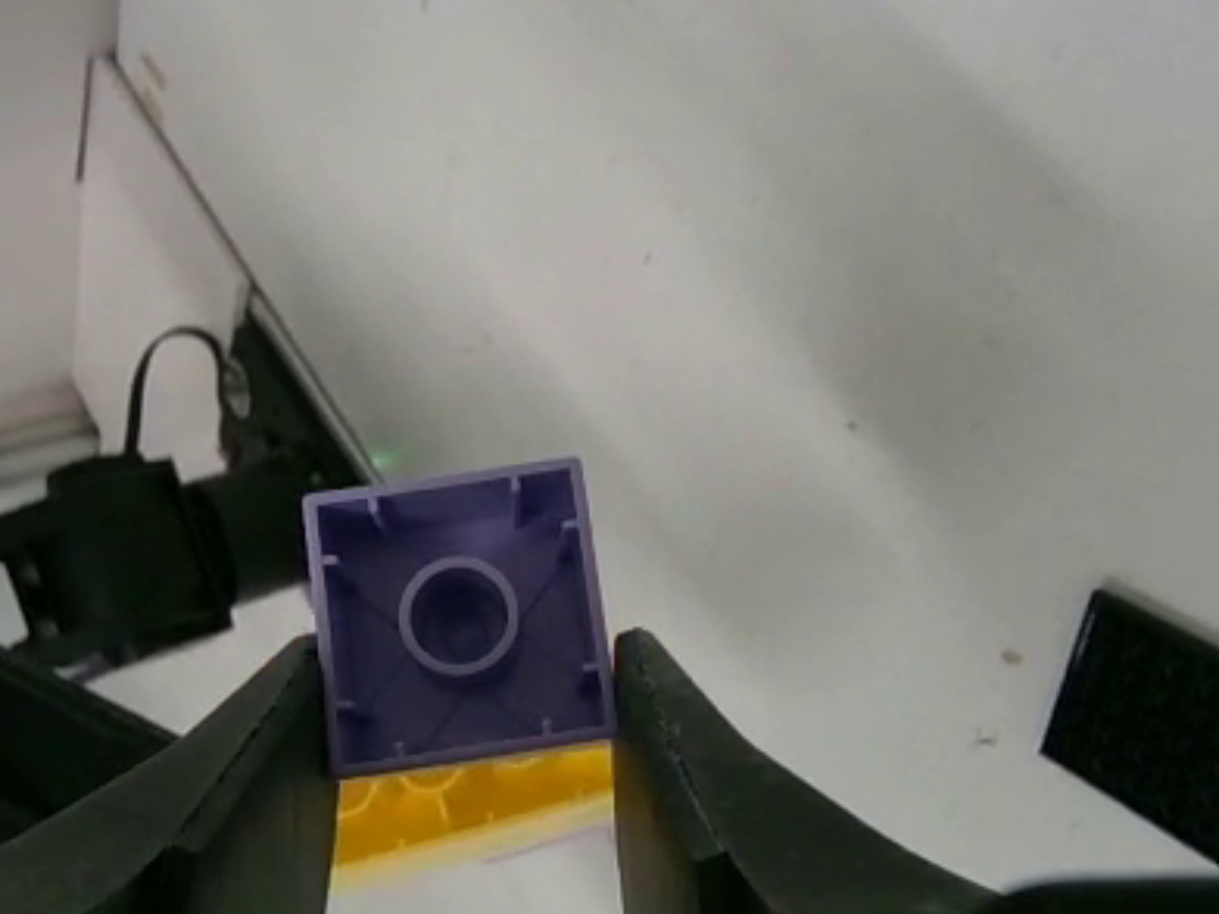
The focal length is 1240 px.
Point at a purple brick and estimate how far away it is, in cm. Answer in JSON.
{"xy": [450, 584], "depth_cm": 14.7}
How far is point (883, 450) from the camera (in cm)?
31.7
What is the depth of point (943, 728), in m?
0.327
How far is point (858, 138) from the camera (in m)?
0.297
